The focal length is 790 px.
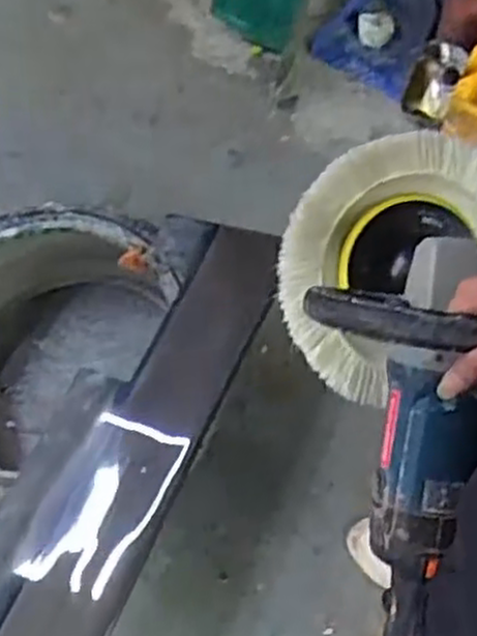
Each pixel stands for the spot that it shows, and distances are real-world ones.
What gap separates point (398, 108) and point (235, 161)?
0.38 m

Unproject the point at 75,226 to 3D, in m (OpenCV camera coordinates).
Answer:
(-0.300, -0.166, 1.515)

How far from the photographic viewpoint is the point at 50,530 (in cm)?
131.8

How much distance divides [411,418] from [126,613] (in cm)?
92.9

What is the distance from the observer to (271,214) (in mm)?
1798

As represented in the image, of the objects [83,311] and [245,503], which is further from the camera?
[83,311]

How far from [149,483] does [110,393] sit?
0.559 ft

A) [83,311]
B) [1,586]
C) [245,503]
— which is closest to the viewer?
[1,586]

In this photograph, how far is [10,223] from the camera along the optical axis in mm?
1523

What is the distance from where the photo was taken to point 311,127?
1778 mm

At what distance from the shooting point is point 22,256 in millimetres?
1568

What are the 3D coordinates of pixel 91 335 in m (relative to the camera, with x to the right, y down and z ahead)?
(-0.300, 0.040, 1.668)

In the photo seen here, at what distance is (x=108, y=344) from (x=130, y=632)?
57.9 cm

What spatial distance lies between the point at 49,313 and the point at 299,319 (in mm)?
1032

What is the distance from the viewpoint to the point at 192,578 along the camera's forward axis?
55.30 inches

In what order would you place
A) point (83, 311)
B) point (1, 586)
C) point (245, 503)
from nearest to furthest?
point (1, 586), point (245, 503), point (83, 311)

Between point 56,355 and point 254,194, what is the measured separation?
555mm

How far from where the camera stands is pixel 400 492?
25.04 inches

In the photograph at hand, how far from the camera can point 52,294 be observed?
1.68 metres

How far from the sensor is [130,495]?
1.36 m

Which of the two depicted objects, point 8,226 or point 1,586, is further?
point 8,226

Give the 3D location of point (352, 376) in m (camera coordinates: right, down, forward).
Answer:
(0.110, 0.058, 0.756)
